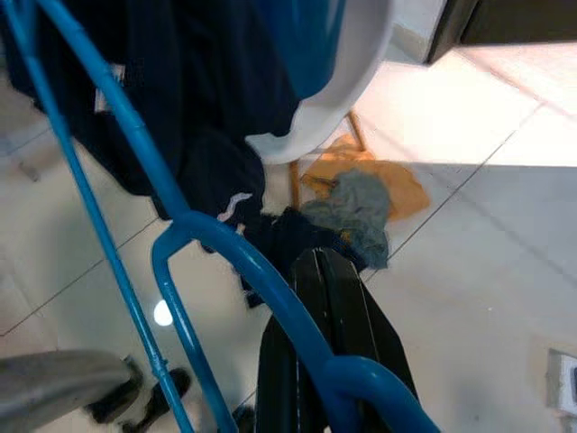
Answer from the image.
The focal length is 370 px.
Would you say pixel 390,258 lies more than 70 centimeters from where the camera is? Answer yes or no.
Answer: yes
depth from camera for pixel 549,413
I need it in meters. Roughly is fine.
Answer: Maybe 0.81 meters.
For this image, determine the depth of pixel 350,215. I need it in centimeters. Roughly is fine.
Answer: Around 91 centimeters.
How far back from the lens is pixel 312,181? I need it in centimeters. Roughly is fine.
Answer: 97 centimeters, roughly.
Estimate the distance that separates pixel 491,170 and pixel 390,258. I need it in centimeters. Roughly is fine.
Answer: About 43 centimeters apart.
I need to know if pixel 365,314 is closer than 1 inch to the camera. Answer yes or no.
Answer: no
